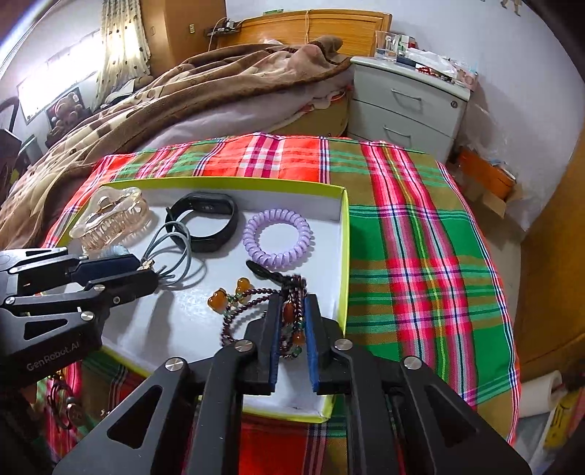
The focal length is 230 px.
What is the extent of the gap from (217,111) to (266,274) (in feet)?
1.565

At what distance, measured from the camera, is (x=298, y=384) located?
0.362ft

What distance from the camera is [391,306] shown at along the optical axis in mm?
139

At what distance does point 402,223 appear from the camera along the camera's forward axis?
0.179 meters

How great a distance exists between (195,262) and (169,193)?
8.2 cm

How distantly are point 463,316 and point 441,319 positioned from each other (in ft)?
0.078

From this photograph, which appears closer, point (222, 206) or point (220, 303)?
point (220, 303)

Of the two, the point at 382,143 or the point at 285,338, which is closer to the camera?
the point at 285,338

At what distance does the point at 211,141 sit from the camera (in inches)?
10.78

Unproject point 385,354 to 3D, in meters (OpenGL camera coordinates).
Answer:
(0.059, -0.068, -0.118)

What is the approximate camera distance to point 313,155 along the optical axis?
0.764 feet

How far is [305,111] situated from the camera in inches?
24.31

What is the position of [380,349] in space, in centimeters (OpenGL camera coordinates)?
(5.5, -6.5, -12.1)

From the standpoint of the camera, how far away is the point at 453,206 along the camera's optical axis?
191 mm

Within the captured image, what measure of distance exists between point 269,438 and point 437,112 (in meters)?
0.795

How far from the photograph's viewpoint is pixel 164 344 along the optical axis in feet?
0.403

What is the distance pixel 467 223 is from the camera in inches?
6.92

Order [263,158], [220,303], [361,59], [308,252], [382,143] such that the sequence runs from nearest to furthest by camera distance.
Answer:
[220,303]
[308,252]
[263,158]
[382,143]
[361,59]

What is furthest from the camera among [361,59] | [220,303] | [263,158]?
[361,59]

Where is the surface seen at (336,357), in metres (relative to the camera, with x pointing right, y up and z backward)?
(0.017, -0.041, -0.074)

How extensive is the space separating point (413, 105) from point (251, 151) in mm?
615

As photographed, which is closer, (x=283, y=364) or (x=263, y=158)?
(x=283, y=364)

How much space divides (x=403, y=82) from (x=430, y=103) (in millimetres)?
108
